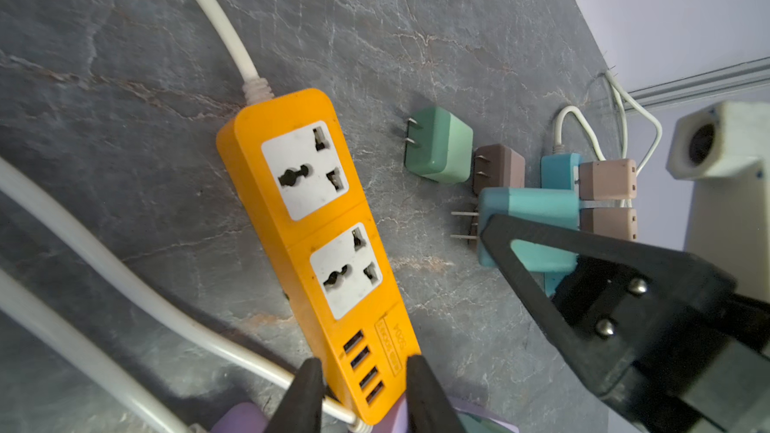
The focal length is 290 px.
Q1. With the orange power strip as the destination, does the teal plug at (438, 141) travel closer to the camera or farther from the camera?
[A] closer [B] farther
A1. A

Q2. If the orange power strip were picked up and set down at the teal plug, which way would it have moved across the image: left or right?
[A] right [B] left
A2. A

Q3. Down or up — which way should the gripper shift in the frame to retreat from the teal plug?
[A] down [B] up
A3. A

